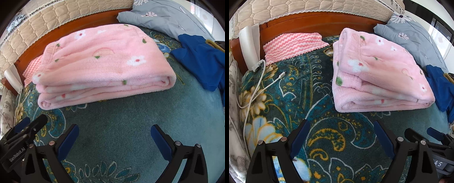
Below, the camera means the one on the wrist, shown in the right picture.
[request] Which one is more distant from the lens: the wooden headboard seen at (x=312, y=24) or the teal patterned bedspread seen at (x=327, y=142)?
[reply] wooden headboard
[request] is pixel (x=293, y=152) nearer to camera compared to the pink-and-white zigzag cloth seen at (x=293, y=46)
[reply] Yes
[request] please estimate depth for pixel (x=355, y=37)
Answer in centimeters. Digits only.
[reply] 16.2
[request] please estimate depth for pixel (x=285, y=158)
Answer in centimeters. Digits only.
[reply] 4.2
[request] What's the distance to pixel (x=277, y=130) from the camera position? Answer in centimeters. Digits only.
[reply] 10.9
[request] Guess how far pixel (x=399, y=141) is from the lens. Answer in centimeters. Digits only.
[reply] 5.9
